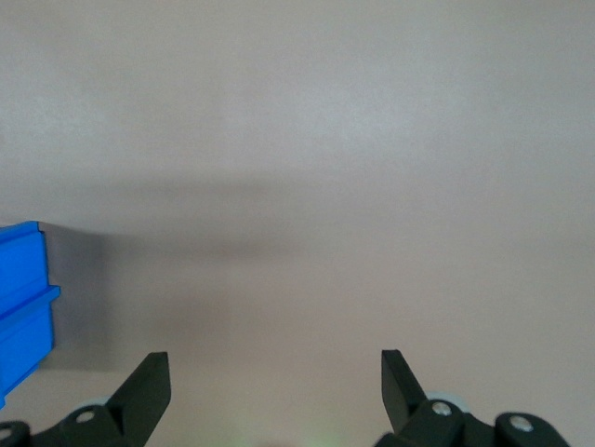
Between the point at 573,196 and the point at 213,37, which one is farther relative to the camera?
the point at 573,196

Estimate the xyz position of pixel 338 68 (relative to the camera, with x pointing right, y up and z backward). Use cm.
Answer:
(6.1, 24.4, -55.9)

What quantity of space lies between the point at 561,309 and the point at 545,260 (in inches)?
4.15

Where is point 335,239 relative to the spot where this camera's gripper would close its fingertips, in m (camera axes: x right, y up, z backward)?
(0.072, 0.035, -0.455)

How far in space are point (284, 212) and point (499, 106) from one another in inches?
15.27

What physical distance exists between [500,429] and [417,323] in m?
0.597

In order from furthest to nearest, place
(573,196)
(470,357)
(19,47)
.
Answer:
(470,357)
(573,196)
(19,47)

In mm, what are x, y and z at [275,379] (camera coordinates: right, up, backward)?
(-45, -290, -674)

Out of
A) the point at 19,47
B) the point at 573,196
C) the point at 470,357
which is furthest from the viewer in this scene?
the point at 470,357

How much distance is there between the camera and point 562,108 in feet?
1.893

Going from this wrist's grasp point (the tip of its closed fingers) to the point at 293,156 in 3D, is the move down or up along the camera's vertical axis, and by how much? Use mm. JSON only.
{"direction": "up", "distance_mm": 171}

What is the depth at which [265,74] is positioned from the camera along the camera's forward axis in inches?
22.01

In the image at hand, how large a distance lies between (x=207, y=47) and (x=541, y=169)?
57.7 cm

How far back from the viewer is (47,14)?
53.5cm

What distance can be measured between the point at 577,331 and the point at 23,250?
0.965 meters

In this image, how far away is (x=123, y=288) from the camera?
24.81 inches

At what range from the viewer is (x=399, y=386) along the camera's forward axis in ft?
0.396

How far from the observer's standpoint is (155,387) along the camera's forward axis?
0.135 meters

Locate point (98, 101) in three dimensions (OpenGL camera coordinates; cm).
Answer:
(-31.8, 19.6, -56.3)

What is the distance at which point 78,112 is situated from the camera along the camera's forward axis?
0.566 metres

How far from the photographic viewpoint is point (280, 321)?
649 mm

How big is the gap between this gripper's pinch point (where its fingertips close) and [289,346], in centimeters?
52.2

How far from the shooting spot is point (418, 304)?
647 millimetres

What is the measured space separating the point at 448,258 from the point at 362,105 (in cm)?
30.2

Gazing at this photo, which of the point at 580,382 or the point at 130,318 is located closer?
the point at 130,318

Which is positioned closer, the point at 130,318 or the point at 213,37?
the point at 213,37

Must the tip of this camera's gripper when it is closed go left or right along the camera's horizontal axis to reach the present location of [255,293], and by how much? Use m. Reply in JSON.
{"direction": "left", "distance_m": 0.068}
